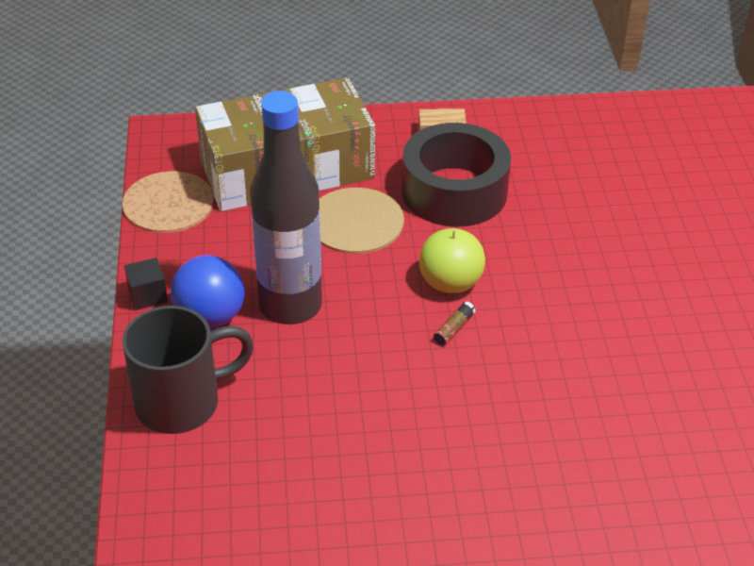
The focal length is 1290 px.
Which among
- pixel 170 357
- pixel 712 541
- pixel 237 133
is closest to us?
pixel 712 541

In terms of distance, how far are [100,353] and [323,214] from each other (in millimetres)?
801

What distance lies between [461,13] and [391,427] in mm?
1722

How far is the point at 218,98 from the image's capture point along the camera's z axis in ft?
8.056

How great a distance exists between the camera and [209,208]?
4.264 feet

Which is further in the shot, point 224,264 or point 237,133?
point 237,133

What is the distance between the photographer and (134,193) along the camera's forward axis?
1316 millimetres

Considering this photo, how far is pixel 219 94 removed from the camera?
246.4cm

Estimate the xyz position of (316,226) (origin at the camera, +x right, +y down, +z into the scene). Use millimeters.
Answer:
(-53, -49, 1129)

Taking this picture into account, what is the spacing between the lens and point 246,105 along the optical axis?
51.72 inches

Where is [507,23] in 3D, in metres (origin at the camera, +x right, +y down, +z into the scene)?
(0.269, -0.535, 2.650)

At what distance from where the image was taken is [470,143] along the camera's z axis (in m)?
1.327

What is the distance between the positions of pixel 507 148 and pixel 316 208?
0.896 ft

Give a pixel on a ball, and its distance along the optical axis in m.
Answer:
(208, 289), 1.140 m

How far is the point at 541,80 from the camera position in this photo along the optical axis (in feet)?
8.221

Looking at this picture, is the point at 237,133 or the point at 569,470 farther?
the point at 237,133

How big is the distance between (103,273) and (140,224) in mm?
856

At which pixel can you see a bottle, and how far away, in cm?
(286, 219), 110.0 cm

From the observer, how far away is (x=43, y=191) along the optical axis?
7.403 ft
